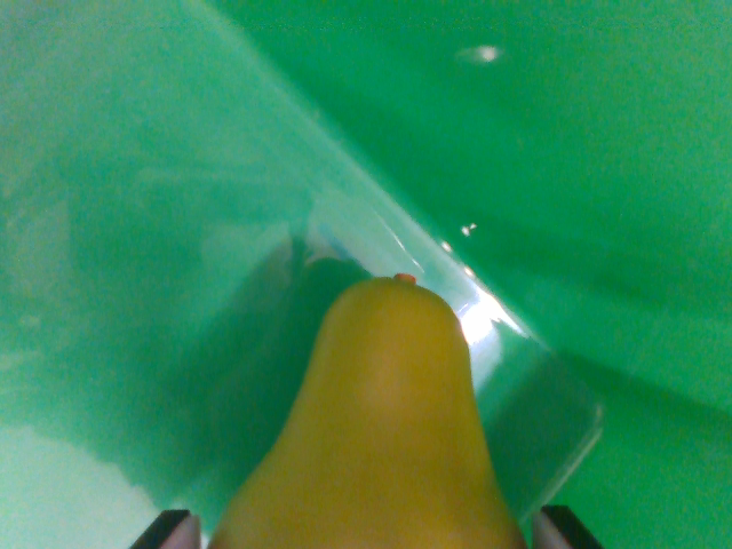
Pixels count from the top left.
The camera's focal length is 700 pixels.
- distance from camera to point (16, 215)?
- 0.147m.
- distance from camera to point (270, 532)?
- 0.111m.
- Distance of point (690, 263) from the lens?
- 0.121m.
- How far back from the lens is point (262, 422)?
- 0.168m.
- Now find how far the yellow pear at (383, 429) is from point (690, 263).
- 0.060m.
- Say the depth of the yellow pear at (383, 429).
- 0.122m.
- Distance to point (116, 368) exceeds distance to point (559, 152) by how much?
- 0.038m.
